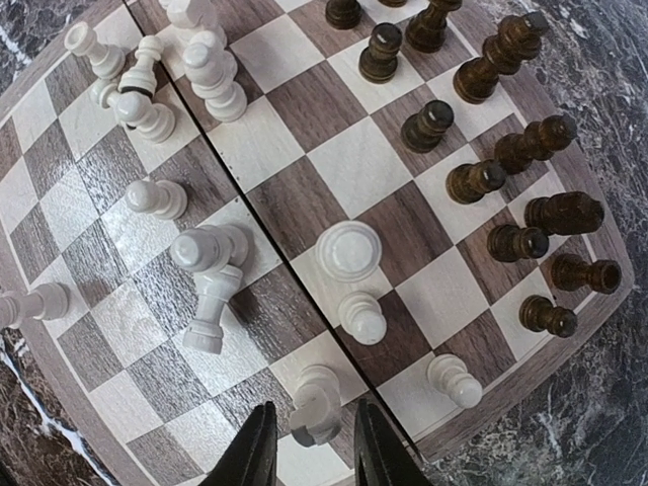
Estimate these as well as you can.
[request] Say which is more distant from the camera: the point at 614,277 or the point at 95,69. Tell me briefly.
[reply] The more distant is the point at 95,69.
[request] Give me the direct distance from the point at 107,465 to the point at 287,103. Tell me briefly.
[reply] Close to 19.7 cm.
[request] Could you estimate how far the point at 510,229 is from the camera? Tell me briefly.
[reply] Roughly 11.7 cm from the viewpoint.
